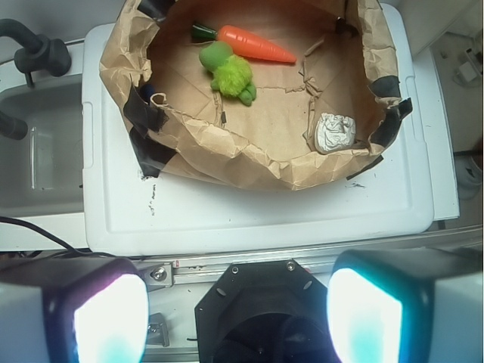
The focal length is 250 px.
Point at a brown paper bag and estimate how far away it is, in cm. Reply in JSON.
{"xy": [193, 132], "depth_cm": 20.0}
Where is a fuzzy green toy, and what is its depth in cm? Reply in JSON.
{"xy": [231, 69], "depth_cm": 29.2}
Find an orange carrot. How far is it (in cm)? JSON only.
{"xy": [247, 44], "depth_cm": 31.0}
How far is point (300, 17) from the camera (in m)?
0.313
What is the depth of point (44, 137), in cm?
35.2
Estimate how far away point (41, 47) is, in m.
0.301
